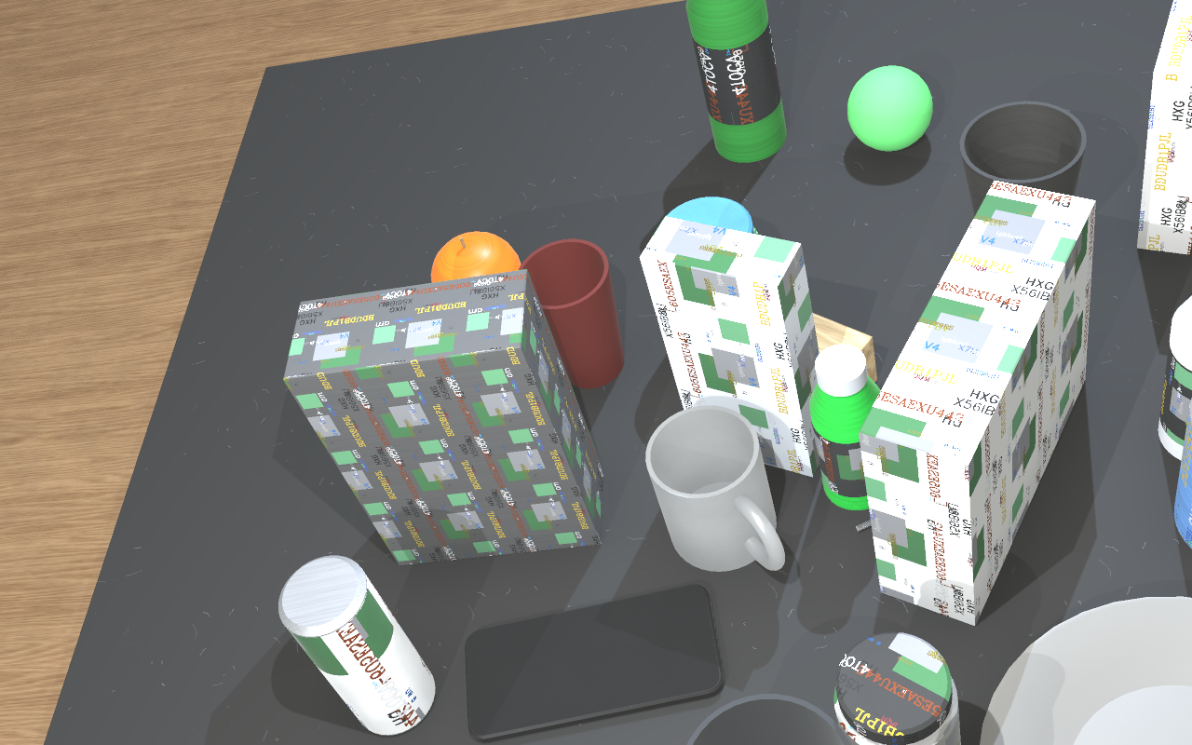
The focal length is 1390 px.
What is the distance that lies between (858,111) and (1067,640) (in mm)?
458

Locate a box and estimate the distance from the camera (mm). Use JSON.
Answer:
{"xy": [738, 330], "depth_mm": 831}

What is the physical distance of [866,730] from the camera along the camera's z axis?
0.691 meters

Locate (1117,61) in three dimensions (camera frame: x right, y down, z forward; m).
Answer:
(0.418, -0.249, 1.110)

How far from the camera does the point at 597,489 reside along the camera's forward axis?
36.79 inches

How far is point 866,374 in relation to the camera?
2.693 feet

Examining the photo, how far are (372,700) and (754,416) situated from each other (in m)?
0.298

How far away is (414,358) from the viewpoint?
2.580 ft

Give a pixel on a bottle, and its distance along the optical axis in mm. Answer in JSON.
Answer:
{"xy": [842, 422], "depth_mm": 831}

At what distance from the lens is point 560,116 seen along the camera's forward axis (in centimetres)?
122.7

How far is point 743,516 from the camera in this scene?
853 millimetres

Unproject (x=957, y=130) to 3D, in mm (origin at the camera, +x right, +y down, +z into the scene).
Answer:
(288, -192, 1101)

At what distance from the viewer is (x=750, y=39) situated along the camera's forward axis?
104.5 centimetres

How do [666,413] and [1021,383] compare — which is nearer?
[1021,383]

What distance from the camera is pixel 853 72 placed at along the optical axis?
1175 mm

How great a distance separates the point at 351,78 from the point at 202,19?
1843 mm

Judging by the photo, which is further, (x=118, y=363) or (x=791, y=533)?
(x=118, y=363)

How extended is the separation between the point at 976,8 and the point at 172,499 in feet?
2.554
